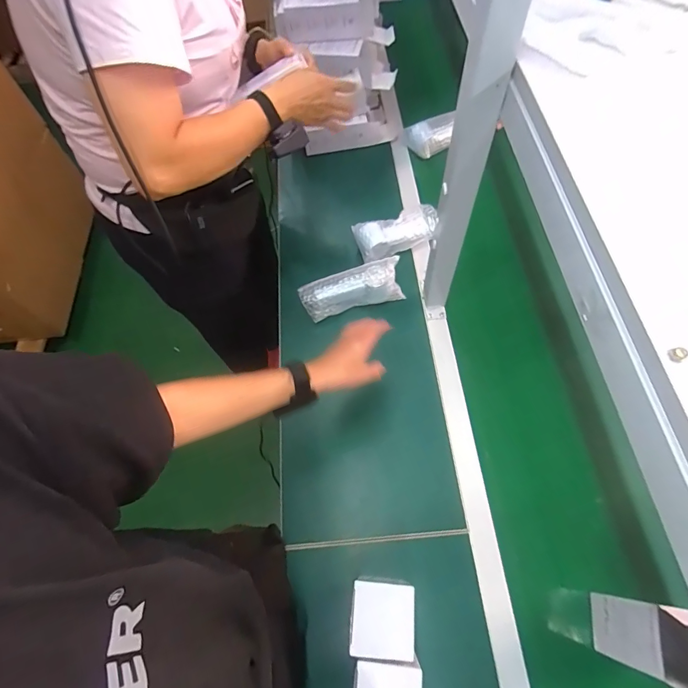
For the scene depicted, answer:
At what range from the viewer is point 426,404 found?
0.77 metres

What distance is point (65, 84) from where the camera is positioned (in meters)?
0.57

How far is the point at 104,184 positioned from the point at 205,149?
26.5 cm

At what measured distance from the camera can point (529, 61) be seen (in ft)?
1.40

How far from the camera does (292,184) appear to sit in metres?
1.02

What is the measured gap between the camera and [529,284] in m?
0.77

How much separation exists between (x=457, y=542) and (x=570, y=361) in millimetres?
379

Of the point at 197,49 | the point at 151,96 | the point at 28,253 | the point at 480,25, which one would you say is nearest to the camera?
the point at 480,25

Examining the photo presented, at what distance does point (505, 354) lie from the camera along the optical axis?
0.80 metres

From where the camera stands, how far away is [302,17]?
90.0 centimetres

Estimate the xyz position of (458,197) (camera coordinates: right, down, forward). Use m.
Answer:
(0.170, -0.217, 0.606)

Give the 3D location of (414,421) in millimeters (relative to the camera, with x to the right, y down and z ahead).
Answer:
(133, 146, 766)

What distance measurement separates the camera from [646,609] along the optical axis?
0.48 m

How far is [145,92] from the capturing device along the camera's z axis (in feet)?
1.59

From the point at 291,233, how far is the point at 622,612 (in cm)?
90.3

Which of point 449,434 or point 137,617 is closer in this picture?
point 137,617

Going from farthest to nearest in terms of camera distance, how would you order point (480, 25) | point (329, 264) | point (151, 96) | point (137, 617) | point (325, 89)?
point (329, 264)
point (325, 89)
point (151, 96)
point (480, 25)
point (137, 617)

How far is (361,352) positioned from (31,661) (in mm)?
443

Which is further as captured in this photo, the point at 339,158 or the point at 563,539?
the point at 339,158

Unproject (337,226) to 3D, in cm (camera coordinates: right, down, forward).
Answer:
(-1.5, -29.9, 104.1)

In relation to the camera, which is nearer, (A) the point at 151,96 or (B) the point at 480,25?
(B) the point at 480,25

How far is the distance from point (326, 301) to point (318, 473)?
33.2 centimetres

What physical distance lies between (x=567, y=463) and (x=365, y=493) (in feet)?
1.18
